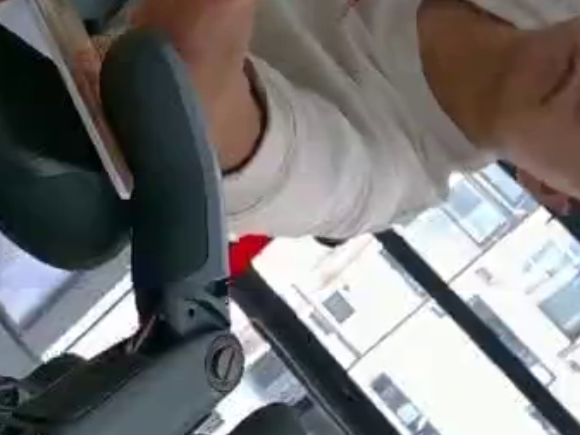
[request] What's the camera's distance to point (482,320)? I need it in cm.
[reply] The camera is 336.5 cm from point (482,320).
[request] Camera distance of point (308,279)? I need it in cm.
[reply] It's roughly 362.2 cm from the lens.
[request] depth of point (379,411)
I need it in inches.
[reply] Its depth is about 135.4 in.
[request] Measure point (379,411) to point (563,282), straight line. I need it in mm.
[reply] Estimated: 957 mm.
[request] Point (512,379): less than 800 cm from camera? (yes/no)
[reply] yes
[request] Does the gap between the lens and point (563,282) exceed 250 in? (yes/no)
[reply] no
